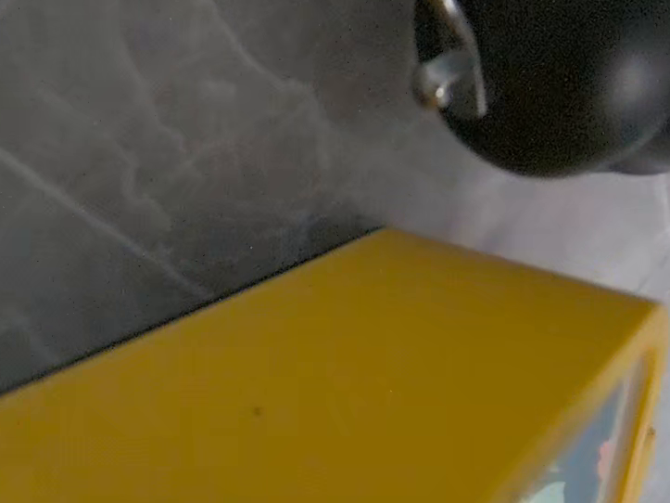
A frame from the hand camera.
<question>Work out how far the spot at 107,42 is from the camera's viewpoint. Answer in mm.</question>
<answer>81 mm.</answer>
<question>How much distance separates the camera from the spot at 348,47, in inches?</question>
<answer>4 in.</answer>
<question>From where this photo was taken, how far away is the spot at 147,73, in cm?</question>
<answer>8 cm.</answer>
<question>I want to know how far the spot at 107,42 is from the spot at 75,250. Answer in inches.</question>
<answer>1 in.</answer>
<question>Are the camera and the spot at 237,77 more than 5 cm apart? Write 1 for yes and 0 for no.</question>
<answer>1</answer>
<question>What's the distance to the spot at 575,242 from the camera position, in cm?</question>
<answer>14 cm.</answer>
